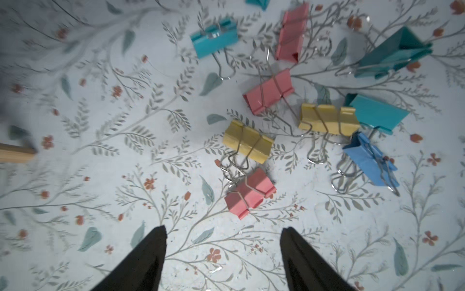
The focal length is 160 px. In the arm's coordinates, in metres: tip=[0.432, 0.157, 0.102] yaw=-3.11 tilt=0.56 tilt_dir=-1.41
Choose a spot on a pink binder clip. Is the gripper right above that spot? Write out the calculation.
Pink binder clip: pixel (255, 188)
Spot straight below the gripper: (232, 202)
Gap right in the image ~ 0.024 m
Gap up in the image ~ 0.013 m
Image right, in the arm's axes = (cos(yaw), sin(yaw)) = (cos(-3.11), sin(-3.11)) = (-1.000, -0.032)
Image up, in the arm's axes = (-sin(yaw), cos(yaw)) = (0.032, -1.000)
Move = gap right * image right + gap up * image up = 0.024 * (-1.000, -0.032) + 0.013 * (0.032, -1.000) = (-0.024, -0.014) m
Target = tip + move = (0.432, 0.157) + (-0.024, -0.014) = (0.408, 0.143) m
Distance to move = sqrt((-0.024)**2 + (-0.014)**2) = 0.028 m
Lined up (within 0.02 m)? 0.028 >= 0.02, so no
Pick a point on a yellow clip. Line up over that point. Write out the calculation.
Yellow clip: pixel (260, 152)
Spot straight below the gripper: (232, 202)
Gap right in the image ~ 0.030 m
Gap up in the image ~ 0.049 m
Image right, in the arm's axes = (cos(yaw), sin(yaw)) = (cos(-3.11), sin(-3.11)) = (-1.000, -0.032)
Image up, in the arm's axes = (-sin(yaw), cos(yaw)) = (0.032, -1.000)
Move = gap right * image right + gap up * image up = 0.030 * (-1.000, -0.032) + 0.049 * (0.032, -1.000) = (-0.028, -0.050) m
Target = tip + move = (0.432, 0.157) + (-0.028, -0.050) = (0.404, 0.107) m
Distance to move = sqrt((-0.028)**2 + (-0.050)**2) = 0.057 m
Lined up to begin with (within 0.02 m)? 0.057 >= 0.02, so no
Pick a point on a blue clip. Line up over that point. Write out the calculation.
Blue clip: pixel (364, 153)
Spot straight below the gripper: (232, 202)
Gap right in the image ~ 0.127 m
Gap up in the image ~ 0.048 m
Image right, in the arm's axes = (cos(yaw), sin(yaw)) = (cos(-3.11), sin(-3.11)) = (-1.000, -0.032)
Image up, in the arm's axes = (-sin(yaw), cos(yaw)) = (0.032, -1.000)
Move = gap right * image right + gap up * image up = 0.127 * (-1.000, -0.032) + 0.048 * (0.032, -1.000) = (-0.125, -0.052) m
Target = tip + move = (0.432, 0.157) + (-0.125, -0.052) = (0.307, 0.105) m
Distance to move = sqrt((-0.125)**2 + (-0.052)**2) = 0.135 m
Lined up to begin with (within 0.02 m)? 0.135 >= 0.02, so no
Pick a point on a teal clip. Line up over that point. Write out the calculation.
Teal clip: pixel (375, 113)
Spot straight below the gripper: (232, 202)
Gap right in the image ~ 0.146 m
Gap up in the image ~ 0.086 m
Image right, in the arm's axes = (cos(yaw), sin(yaw)) = (cos(-3.11), sin(-3.11)) = (-1.000, -0.032)
Image up, in the arm's axes = (-sin(yaw), cos(yaw)) = (0.032, -1.000)
Move = gap right * image right + gap up * image up = 0.146 * (-1.000, -0.032) + 0.086 * (0.032, -1.000) = (-0.143, -0.091) m
Target = tip + move = (0.432, 0.157) + (-0.143, -0.091) = (0.289, 0.066) m
Distance to move = sqrt((-0.143)**2 + (-0.091)**2) = 0.169 m
Lined up to begin with (within 0.02 m)? 0.169 >= 0.02, so no
